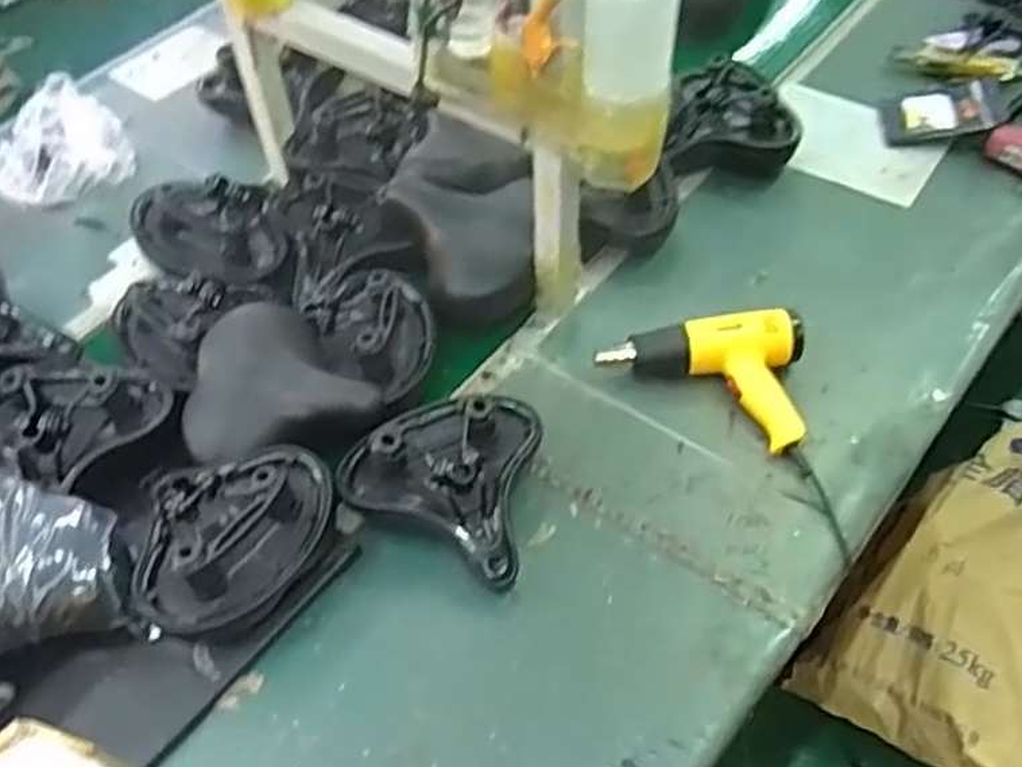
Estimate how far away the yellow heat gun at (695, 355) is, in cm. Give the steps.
Edge pixels: (613, 347), (801, 444)
True size: about 28.1 cm
Size in pixels = sqrt((801 - 613)^2 + (444 - 347)^2) = 212 px
Focal length: about 900 px
Distance from the camera = focal length * true size / size in pixels = 900 * 28.1 / 212 = 119.3 cm
